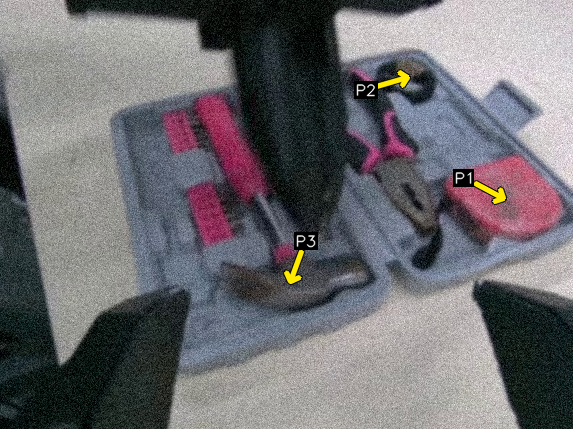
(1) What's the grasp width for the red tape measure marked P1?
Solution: Roughly 0.061 m.
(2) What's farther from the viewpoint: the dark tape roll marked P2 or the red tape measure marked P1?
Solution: The farther one is the dark tape roll.
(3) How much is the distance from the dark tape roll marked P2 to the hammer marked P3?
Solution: That's roughly 0.223 m.
